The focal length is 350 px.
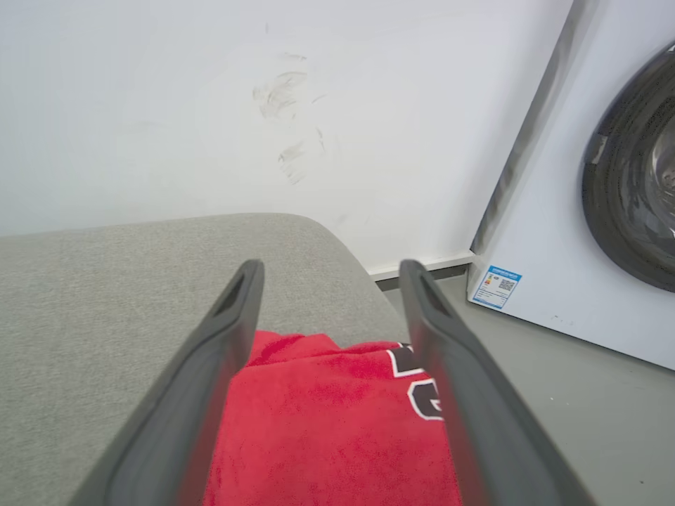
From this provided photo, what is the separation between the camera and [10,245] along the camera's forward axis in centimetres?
31.2

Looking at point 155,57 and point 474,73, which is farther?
point 474,73

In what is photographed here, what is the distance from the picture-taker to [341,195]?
0.645 m

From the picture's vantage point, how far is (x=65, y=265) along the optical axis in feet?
0.971

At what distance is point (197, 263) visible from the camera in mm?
326

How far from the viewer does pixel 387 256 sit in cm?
78.7

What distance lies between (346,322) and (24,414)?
222 millimetres

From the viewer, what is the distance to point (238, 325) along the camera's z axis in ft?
0.267

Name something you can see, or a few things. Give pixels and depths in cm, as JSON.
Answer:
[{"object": "white wall", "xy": [160, 106], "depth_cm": 44.8}, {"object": "garment", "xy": [330, 428], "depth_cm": 19.7}, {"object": "white washing machine", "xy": [653, 211], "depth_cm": 62.0}]

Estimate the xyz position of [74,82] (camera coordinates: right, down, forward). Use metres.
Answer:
(-0.320, -0.208, 0.396)

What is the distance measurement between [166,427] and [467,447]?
54 mm

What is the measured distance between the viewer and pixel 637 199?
63.1cm

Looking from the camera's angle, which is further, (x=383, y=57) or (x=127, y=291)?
(x=383, y=57)

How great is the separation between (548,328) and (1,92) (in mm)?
1087

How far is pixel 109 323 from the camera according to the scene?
0.817 ft

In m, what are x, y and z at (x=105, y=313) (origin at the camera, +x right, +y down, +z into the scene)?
(-0.178, 0.047, 0.256)

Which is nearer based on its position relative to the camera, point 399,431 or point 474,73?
point 399,431

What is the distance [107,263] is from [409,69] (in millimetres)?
518
